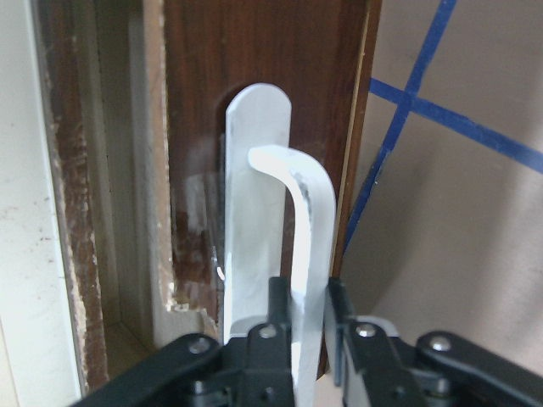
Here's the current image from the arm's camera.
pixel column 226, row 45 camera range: 123 millimeters.
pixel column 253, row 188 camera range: 142 millimeters.
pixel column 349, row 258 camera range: 330 millimeters.
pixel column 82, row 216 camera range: 171 millimeters.
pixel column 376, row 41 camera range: 268 millimeters.
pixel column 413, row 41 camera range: 252 millimeters.
